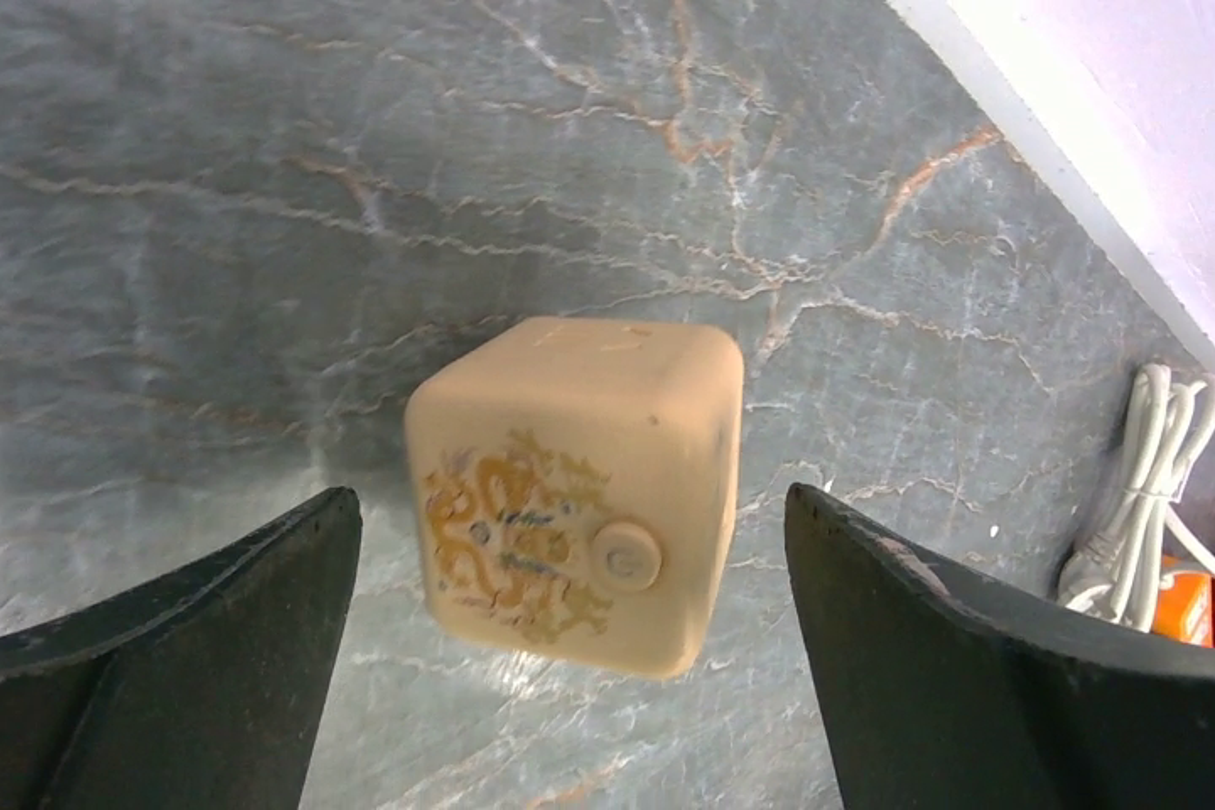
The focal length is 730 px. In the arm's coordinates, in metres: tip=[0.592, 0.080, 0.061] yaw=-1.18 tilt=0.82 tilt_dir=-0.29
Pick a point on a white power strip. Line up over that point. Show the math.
White power strip: at (1111, 577)
Going straight down, the gripper lands at: (568, 498)
Offset right in the image ~ 0.392 m
Offset up in the image ~ -0.156 m
Image right, in the arm's axes = (cos(yaw), sin(yaw)) = (cos(-1.18), sin(-1.18)) = (0.381, -0.925)
Image up, in the arm's axes = (-sin(yaw), cos(yaw)) = (0.925, 0.381)
Move = offset right * image right + offset up * image up = 0.392 * (0.381, -0.925) + (-0.156) * (0.925, 0.381) = (0.005, -0.422) m
Target = tip + move = (0.592, 0.080) + (0.005, -0.422) = (0.597, -0.342) m
Distance to move = sqrt(0.005**2 + (-0.422)**2) = 0.422 m
Already lined up (within 0.02 m)? 0.422 >= 0.02, so no
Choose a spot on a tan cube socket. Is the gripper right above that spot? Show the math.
Tan cube socket: at (574, 429)
Going straight down, the gripper lands at: (568, 498)
Offset right in the image ~ -0.013 m
Offset up in the image ~ 0.023 m
Image right, in the arm's axes = (cos(yaw), sin(yaw)) = (cos(-1.18), sin(-1.18)) = (0.381, -0.925)
Image up, in the arm's axes = (-sin(yaw), cos(yaw)) = (0.925, 0.381)
Move = offset right * image right + offset up * image up = -0.013 * (0.381, -0.925) + 0.023 * (0.925, 0.381) = (0.016, 0.021) m
Target = tip + move = (0.592, 0.080) + (0.016, 0.021) = (0.608, 0.101) m
Distance to move = sqrt(0.016**2 + 0.021**2) = 0.026 m
Lined up (within 0.02 m)? 0.026 >= 0.02, so no
